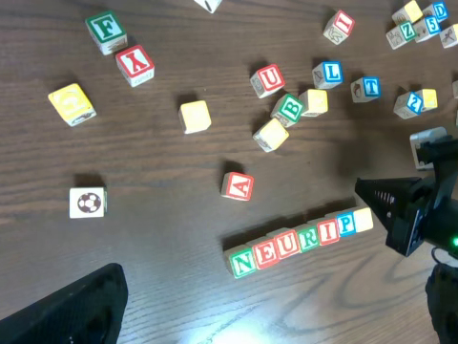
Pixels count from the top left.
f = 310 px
Sighting down the gripper, is the blue-faced cube at x=327, y=75 within 41 mm of that line?
No.
Quick check: fingertips to the yellow cube at x=194, y=115, along the approach axis, how far (mm)? Just the number.
286
remaining TCP advance to the blue-faced cube at x=327, y=75 (mm)? Just the number.
381
left or right to line up w/ the yellow cube at x=194, y=115?
left
